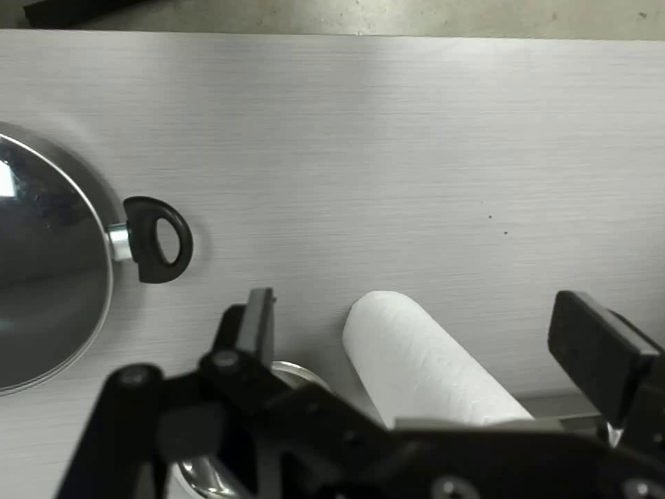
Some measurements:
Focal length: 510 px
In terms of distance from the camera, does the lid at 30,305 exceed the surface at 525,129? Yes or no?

No

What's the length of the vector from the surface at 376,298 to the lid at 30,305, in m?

0.355 m

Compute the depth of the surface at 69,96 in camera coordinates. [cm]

49.7 cm

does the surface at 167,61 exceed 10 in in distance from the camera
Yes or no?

Yes

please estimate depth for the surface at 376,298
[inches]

23.6 in

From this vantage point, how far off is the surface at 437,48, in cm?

55.5 cm

